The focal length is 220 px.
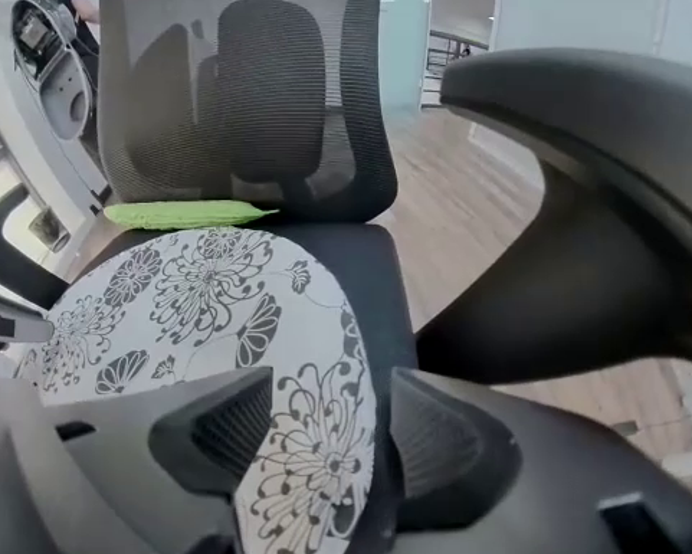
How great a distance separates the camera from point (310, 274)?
0.19 m

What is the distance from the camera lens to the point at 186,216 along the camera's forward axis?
0.28 metres

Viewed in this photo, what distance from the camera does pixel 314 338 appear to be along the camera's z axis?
0.478 ft

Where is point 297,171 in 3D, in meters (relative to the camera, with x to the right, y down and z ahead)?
(-0.062, -0.136, 0.257)

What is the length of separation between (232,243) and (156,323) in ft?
0.40

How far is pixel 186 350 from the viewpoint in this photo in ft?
0.51

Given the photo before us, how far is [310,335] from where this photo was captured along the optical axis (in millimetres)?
148

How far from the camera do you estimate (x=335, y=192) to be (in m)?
0.27

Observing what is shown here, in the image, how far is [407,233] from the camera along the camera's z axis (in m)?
0.91

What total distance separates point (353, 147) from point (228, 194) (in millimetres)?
197

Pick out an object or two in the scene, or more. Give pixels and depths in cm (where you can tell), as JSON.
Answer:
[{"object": "cushion", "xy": [193, 300], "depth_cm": 19.0}, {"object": "mesh backrest", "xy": [251, 66]}]

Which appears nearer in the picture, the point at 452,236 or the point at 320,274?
the point at 320,274

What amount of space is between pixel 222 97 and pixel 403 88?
251.4cm

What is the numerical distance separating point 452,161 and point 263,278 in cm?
156.3

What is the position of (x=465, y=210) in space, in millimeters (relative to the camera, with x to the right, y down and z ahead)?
(601, -322, 996)

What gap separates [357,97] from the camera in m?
0.19

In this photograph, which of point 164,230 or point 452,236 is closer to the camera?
point 164,230

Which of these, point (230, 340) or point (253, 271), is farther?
point (253, 271)
